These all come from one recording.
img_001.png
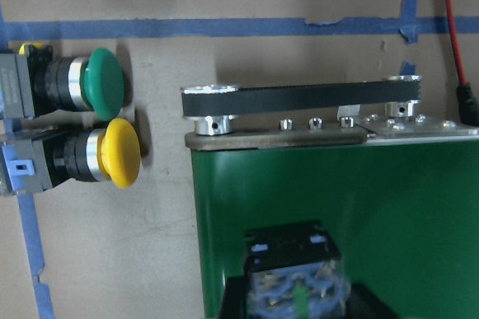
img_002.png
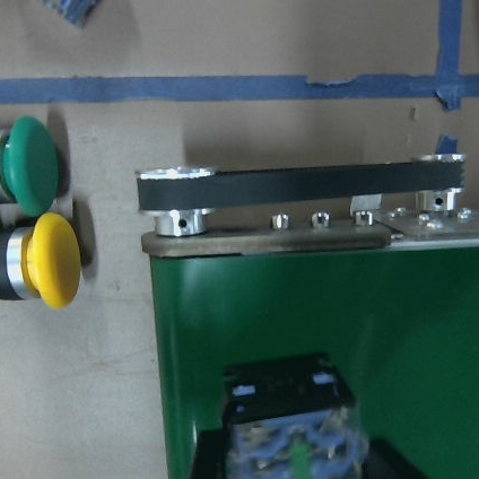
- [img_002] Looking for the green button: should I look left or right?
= left
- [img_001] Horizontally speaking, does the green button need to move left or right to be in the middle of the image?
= right
